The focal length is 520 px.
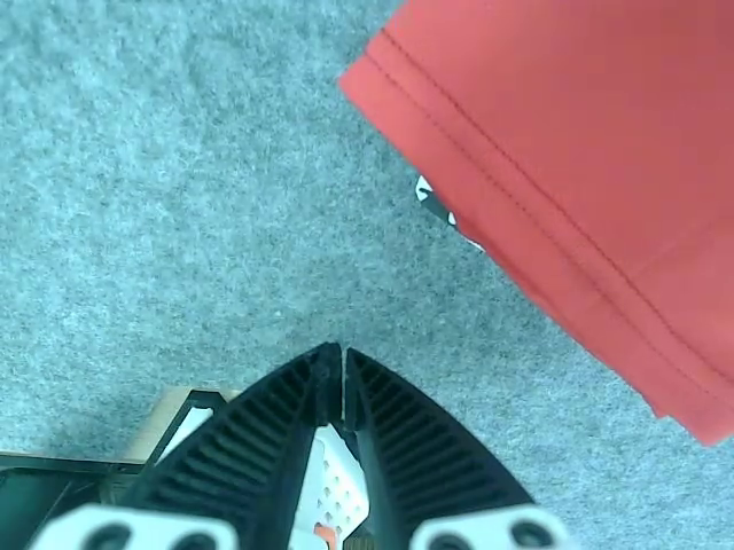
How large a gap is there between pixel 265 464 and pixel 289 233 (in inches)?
5.09

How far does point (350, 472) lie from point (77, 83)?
0.197m

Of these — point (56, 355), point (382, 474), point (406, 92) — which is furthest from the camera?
point (56, 355)

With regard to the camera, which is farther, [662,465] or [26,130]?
[662,465]

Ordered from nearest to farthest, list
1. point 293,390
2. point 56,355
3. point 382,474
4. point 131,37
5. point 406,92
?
point 382,474 < point 293,390 < point 406,92 < point 131,37 < point 56,355

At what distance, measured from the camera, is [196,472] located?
0.284 ft

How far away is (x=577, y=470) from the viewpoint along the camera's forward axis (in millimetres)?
259

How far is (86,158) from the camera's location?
197 millimetres

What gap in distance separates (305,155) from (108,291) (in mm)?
106

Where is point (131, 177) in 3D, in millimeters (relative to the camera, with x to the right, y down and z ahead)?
(-95, -38, 200)

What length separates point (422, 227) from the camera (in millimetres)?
206

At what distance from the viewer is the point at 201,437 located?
94 mm

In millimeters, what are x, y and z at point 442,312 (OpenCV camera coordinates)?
(27, 16, 222)

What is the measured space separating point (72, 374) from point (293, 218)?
133 mm

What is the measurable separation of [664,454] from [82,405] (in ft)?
0.930

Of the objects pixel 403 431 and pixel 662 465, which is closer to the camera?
pixel 403 431

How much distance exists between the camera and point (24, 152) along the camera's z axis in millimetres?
197

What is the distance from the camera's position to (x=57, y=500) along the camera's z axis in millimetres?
256

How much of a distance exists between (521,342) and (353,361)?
12.4cm

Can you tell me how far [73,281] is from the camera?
0.220m

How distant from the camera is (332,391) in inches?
4.83

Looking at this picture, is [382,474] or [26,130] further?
[26,130]

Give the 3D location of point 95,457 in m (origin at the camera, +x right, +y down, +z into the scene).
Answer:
(-0.144, 0.093, 0.264)
